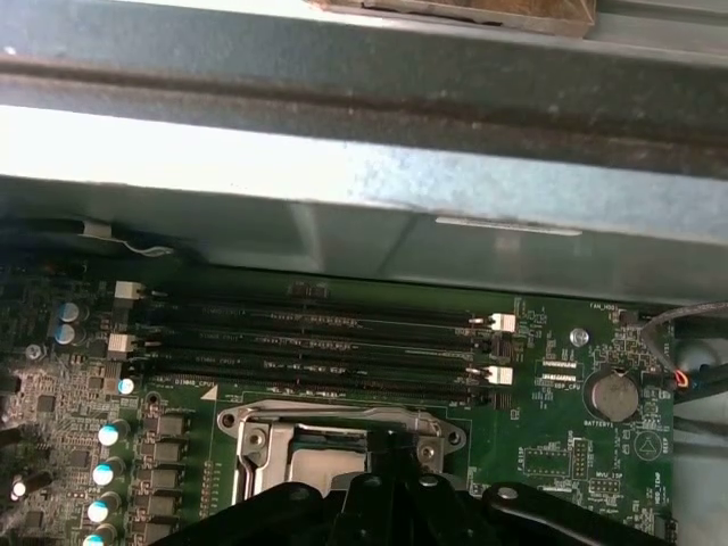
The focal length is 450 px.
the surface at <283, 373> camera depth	0.187m
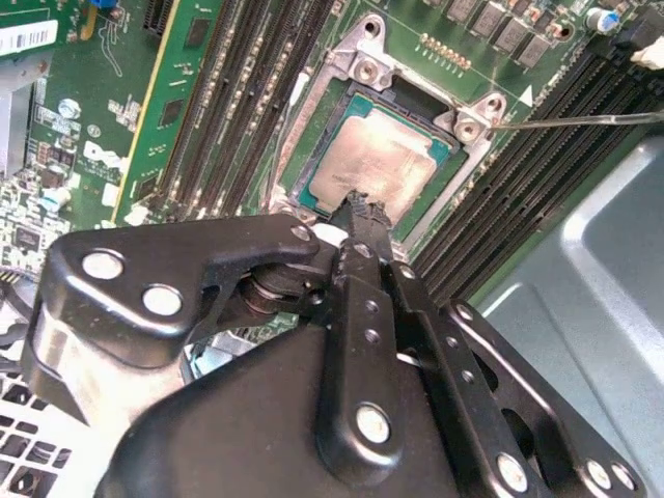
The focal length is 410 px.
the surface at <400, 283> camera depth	0.117m
